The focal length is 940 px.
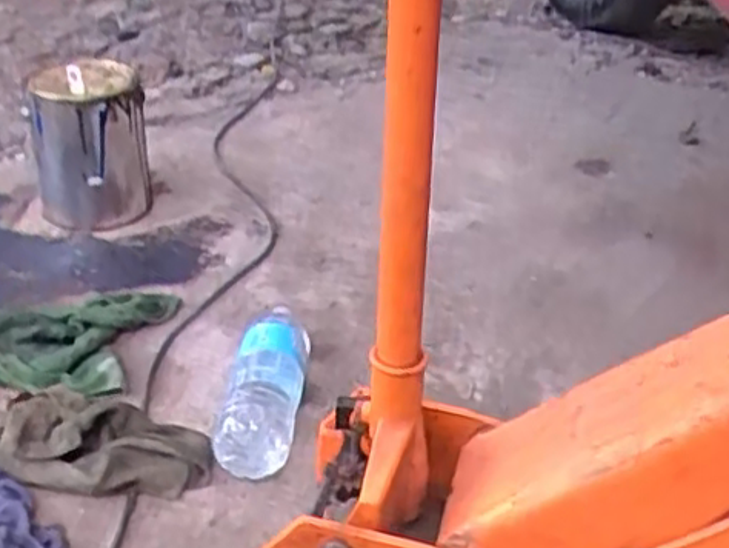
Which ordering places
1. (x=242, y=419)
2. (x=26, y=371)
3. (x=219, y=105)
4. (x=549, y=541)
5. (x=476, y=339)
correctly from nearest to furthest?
(x=549, y=541)
(x=242, y=419)
(x=26, y=371)
(x=476, y=339)
(x=219, y=105)

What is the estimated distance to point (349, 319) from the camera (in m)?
1.209

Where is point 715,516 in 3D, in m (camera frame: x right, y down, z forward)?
(0.238, 0.164, 0.637)

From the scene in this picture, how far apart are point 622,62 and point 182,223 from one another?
1.201 m

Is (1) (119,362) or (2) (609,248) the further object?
(2) (609,248)

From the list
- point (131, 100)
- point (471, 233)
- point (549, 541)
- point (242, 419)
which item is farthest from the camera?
point (471, 233)

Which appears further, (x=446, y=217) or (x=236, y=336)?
(x=446, y=217)

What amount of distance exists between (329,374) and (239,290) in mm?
207

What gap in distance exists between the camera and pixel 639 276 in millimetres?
1303

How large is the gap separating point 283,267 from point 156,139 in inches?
18.71

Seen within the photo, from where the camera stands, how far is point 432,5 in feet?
1.850

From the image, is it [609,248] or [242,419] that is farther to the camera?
[609,248]

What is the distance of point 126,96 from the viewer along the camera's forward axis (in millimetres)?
1297

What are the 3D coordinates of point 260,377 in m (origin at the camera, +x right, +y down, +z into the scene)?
(-0.111, 0.111, 1.002)

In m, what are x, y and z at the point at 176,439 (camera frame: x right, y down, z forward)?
(-0.192, 0.168, 0.952)

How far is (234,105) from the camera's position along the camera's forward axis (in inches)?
70.44

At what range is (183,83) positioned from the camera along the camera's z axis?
6.302ft

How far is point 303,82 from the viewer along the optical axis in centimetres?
200.4

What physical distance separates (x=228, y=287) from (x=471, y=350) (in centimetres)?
33.7

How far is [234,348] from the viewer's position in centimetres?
112.1

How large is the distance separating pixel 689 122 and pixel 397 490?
4.554 ft

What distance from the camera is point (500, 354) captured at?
1.146 metres

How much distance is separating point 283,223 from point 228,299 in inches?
8.68
